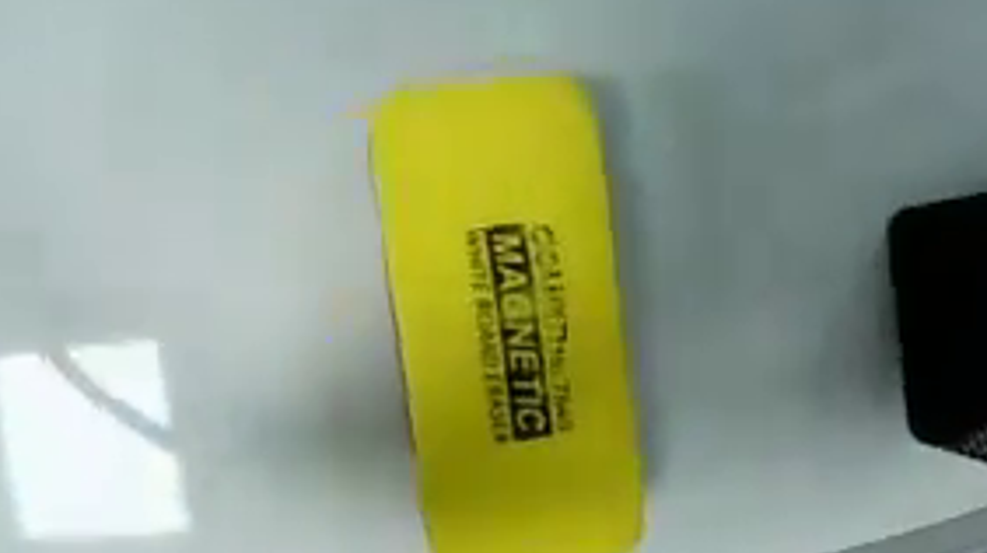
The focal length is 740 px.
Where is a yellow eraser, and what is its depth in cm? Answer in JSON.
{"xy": [488, 166], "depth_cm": 15.4}
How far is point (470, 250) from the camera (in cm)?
15.4
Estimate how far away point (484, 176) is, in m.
0.154
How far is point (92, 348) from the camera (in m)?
0.172
